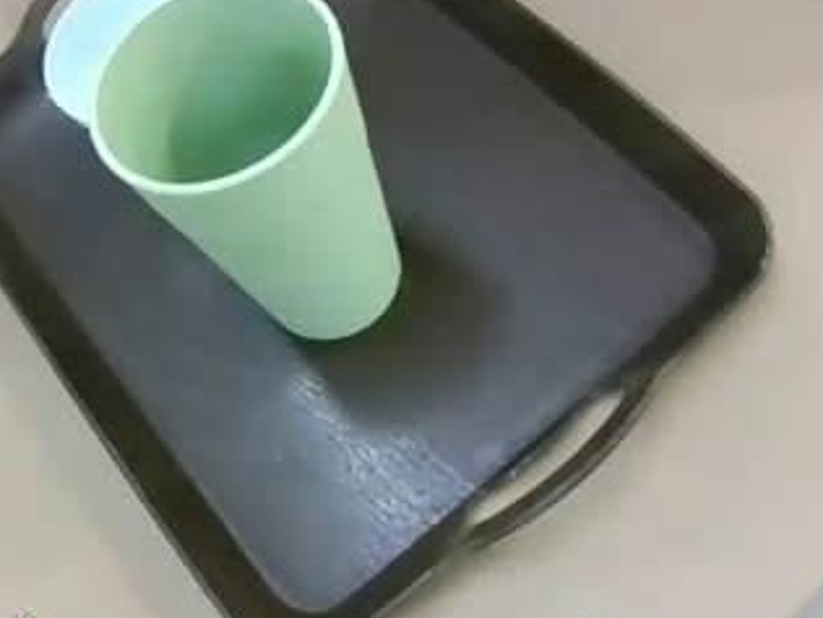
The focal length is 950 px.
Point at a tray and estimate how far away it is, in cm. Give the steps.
Location: (579, 241)
Opposite edges: (74, 393), (578, 50)
Span in the image = sqrt((578 - 74)^2 + (393 - 50)^2) = 610 px
Physical span: about 28.7 cm
Depth = focal length * physical span / span in the image = 950 * 28.7 / 610 = 44.7 cm
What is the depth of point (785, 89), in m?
0.403
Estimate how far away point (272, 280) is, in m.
0.353
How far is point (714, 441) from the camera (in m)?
0.368
